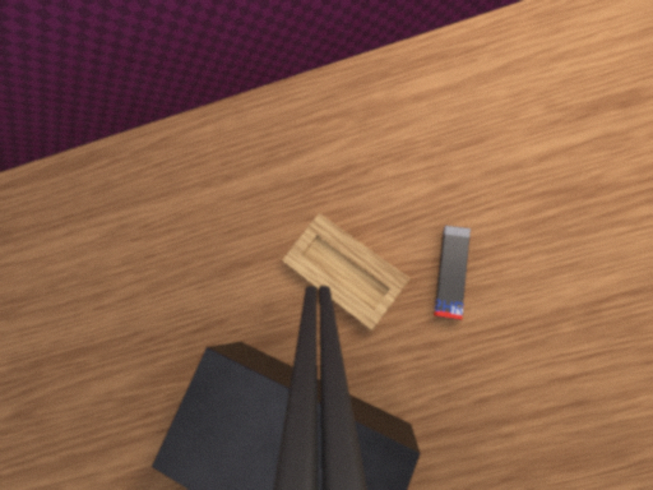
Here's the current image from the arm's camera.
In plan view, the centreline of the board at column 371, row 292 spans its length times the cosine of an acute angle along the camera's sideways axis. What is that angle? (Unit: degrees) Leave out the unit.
38

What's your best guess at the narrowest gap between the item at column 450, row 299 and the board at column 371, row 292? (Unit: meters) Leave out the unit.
0.028

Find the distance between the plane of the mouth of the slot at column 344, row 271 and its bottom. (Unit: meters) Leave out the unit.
0.008

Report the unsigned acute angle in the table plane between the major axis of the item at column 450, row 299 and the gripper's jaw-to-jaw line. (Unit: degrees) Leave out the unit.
80

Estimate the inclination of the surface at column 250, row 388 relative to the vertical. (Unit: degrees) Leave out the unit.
90

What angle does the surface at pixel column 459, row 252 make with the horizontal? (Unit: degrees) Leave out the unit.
0

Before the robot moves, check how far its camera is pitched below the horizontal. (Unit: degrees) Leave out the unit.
76

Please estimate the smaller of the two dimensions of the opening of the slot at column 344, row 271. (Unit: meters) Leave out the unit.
0.026

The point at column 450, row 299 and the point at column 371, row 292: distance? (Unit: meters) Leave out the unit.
0.076

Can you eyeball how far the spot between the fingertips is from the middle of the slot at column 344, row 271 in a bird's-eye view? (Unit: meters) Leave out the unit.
0.037

